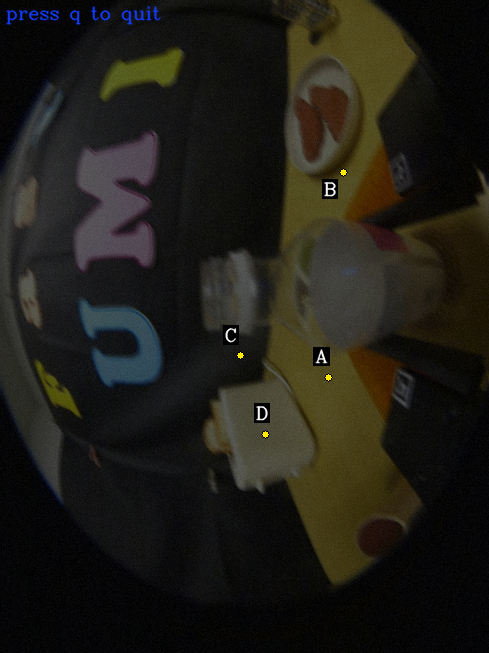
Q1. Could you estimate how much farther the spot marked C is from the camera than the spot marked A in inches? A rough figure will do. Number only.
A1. 14

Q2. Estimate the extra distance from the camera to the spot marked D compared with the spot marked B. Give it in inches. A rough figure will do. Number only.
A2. 7

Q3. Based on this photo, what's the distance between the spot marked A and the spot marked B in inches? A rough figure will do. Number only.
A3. 11

